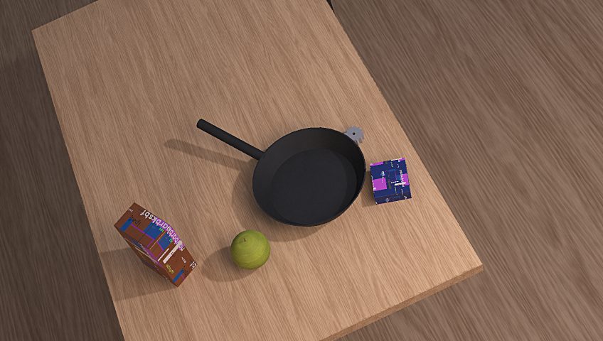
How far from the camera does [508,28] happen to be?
3.223m

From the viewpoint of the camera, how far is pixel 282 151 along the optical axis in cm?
206.7

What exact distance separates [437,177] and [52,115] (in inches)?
56.02

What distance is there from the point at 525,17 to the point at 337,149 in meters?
1.434

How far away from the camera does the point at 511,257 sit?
109.14 inches

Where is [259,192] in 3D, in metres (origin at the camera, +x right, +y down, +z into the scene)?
(-0.088, 0.046, 2.010)

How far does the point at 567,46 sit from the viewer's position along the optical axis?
312.8cm

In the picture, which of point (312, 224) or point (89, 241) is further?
point (89, 241)

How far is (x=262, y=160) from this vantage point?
2.044 m

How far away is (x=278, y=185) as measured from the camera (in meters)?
2.045

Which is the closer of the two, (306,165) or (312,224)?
(312,224)

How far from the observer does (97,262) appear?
3.089 metres

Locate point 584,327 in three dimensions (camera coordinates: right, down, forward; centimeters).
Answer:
(76.4, 42.3, 261.3)

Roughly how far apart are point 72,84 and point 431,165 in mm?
1174

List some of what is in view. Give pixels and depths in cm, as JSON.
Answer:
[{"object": "gear", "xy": [355, 134], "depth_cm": 205.2}, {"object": "box", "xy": [156, 244], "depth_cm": 184.4}]

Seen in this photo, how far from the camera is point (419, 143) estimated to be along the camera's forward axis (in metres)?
3.056

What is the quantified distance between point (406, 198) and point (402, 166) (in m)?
0.066

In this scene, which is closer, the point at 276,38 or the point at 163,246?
the point at 163,246
